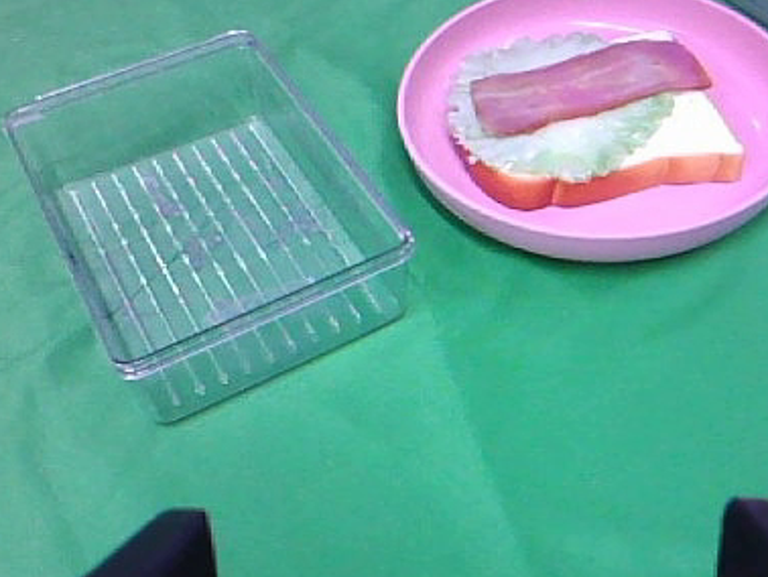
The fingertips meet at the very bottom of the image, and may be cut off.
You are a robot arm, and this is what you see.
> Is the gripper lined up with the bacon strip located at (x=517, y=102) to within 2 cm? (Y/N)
N
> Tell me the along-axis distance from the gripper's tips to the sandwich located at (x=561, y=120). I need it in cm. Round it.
41
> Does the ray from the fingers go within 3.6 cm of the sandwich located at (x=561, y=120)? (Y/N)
N
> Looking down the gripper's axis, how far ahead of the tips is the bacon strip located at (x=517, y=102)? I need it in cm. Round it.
42
